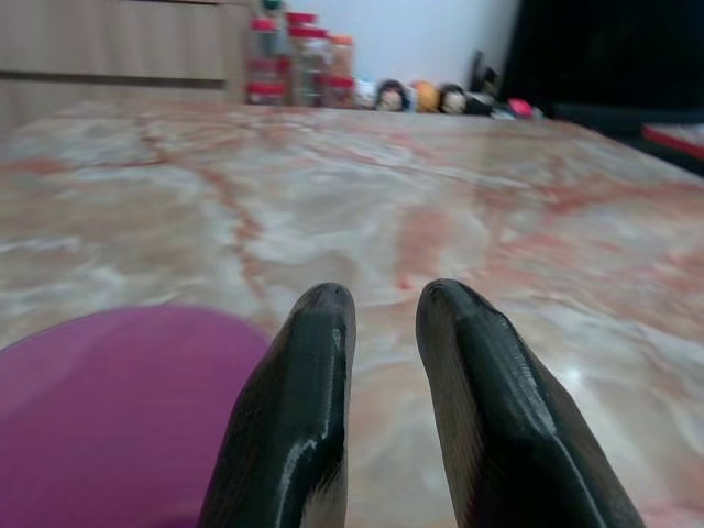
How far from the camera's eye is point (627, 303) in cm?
29.9

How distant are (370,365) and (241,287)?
4.09 inches

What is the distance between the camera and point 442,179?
496mm

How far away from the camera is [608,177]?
1.820 ft

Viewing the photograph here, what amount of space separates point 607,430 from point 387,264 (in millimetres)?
168

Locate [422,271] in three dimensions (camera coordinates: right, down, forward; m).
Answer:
(0.049, 0.005, 0.316)

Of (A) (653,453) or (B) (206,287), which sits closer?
(A) (653,453)

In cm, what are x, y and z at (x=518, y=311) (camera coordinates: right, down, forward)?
(10.3, 3.0, 28.0)

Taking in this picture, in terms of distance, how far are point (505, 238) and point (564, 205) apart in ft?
0.420

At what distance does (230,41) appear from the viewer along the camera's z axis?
41.28 inches

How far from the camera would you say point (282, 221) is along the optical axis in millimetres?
373

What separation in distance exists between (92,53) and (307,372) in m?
1.157

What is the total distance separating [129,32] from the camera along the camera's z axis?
3.111 feet

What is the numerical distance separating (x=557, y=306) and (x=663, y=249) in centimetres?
16.5

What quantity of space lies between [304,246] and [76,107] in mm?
607

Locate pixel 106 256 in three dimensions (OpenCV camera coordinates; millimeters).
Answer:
(-172, -5, 309)

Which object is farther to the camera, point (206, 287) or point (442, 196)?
point (442, 196)

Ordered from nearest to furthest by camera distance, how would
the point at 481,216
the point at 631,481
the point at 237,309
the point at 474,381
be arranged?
the point at 474,381 < the point at 631,481 < the point at 237,309 < the point at 481,216

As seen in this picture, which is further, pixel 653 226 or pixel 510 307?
pixel 653 226

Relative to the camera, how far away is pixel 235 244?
1.095 ft

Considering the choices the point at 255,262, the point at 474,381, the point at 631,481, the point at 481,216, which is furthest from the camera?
the point at 481,216

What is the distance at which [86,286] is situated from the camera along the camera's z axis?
27.6cm

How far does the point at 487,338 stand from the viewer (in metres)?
0.070
